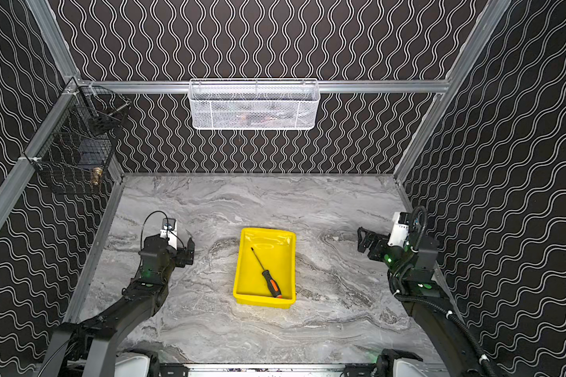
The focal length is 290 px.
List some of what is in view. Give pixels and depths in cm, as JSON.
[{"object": "orange black handled screwdriver", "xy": [273, 286], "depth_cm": 89.3}, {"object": "yellow plastic bin", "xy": [276, 250], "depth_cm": 100.7}, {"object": "white wire mesh basket", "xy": [265, 104], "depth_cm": 61.5}, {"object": "black wire basket", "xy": [74, 156], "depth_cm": 95.4}]
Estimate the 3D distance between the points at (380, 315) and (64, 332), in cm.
80.7
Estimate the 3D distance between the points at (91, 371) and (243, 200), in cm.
80.1
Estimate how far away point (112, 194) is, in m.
1.228
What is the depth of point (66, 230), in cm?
91.8
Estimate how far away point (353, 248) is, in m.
1.019
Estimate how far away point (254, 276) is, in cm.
93.6
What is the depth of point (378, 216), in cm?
109.9
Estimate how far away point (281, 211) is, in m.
1.113
